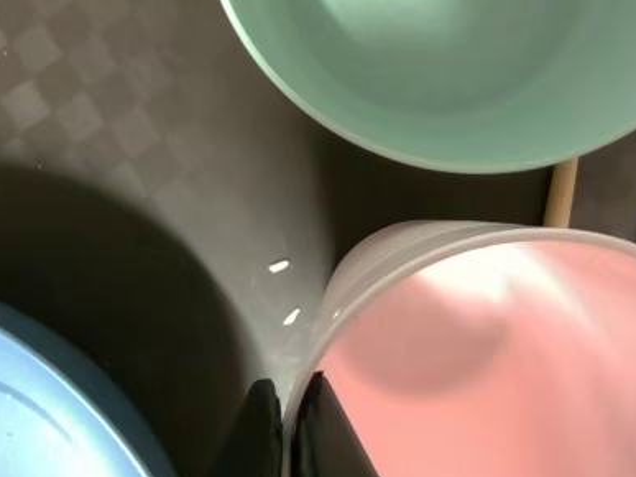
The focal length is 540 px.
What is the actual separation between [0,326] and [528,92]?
154 millimetres

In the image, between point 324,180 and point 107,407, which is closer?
point 107,407

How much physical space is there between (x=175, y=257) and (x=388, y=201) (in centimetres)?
6.9

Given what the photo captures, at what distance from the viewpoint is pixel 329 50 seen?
0.158 m

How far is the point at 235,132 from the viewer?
0.532 feet

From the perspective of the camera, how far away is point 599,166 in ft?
0.535

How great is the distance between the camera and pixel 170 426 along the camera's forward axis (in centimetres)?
17.1

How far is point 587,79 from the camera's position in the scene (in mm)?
144

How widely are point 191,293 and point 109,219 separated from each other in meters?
0.035

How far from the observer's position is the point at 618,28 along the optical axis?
144 mm

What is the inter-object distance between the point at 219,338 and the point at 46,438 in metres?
0.067

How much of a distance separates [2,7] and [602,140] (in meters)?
0.171

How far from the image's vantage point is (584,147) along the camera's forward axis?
118 millimetres

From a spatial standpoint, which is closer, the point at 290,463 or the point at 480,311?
the point at 290,463

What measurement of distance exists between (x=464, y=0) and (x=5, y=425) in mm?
197

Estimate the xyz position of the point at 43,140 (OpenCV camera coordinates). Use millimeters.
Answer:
(-87, -31, 161)

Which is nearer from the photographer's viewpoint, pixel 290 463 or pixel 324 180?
pixel 290 463

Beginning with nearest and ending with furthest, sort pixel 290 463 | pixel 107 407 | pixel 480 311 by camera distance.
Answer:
pixel 290 463, pixel 107 407, pixel 480 311

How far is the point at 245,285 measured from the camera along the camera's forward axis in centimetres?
16.7

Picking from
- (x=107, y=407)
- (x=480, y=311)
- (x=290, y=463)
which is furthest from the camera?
(x=480, y=311)

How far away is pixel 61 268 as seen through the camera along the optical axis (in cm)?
16.5

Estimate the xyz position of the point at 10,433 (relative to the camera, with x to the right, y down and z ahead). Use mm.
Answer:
(-102, 65, 170)

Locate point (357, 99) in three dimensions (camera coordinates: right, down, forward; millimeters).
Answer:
(11, -41, 158)
